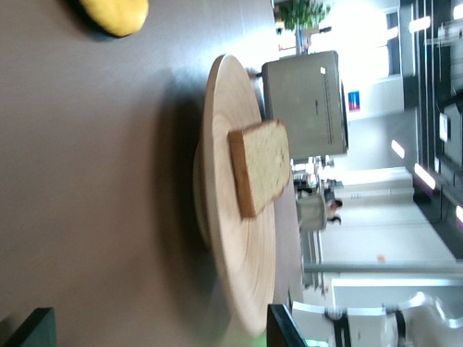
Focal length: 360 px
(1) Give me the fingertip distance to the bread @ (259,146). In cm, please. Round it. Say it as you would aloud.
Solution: Twenty-five centimetres.
